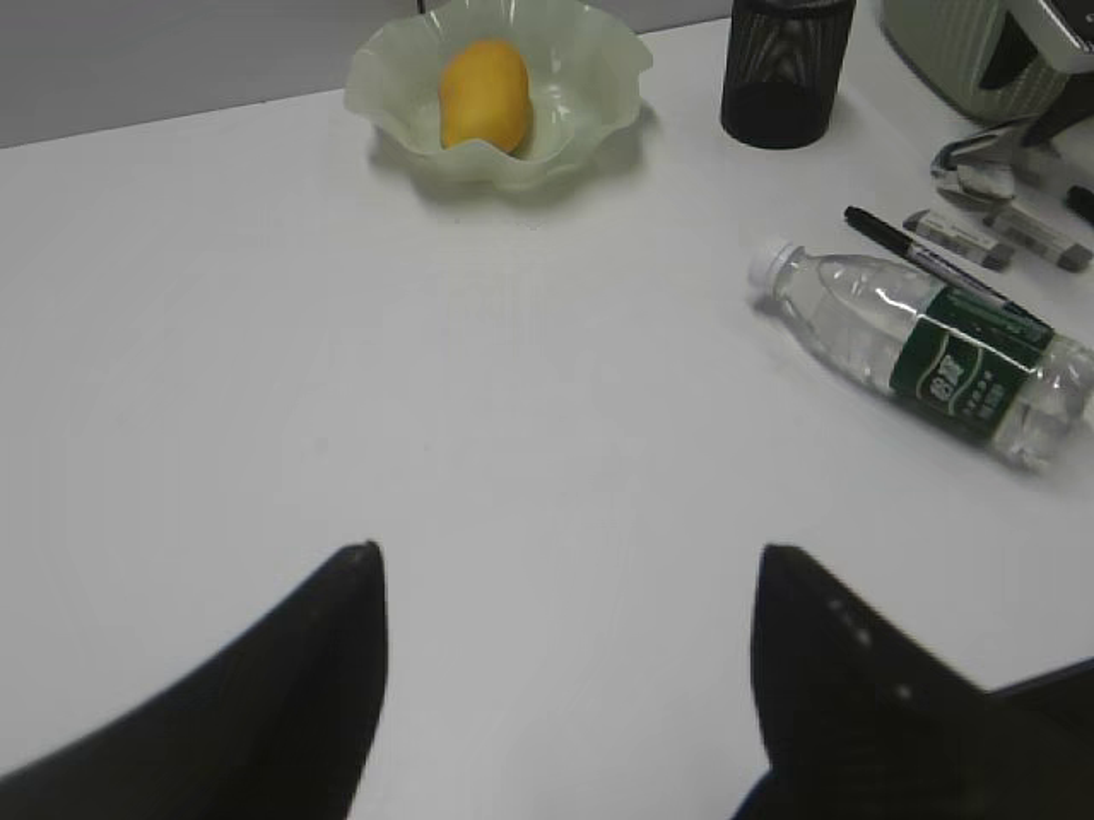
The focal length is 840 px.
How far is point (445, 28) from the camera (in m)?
0.639
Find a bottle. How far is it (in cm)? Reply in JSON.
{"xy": [982, 366], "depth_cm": 39.6}
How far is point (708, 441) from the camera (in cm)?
43.4
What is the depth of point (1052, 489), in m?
0.407
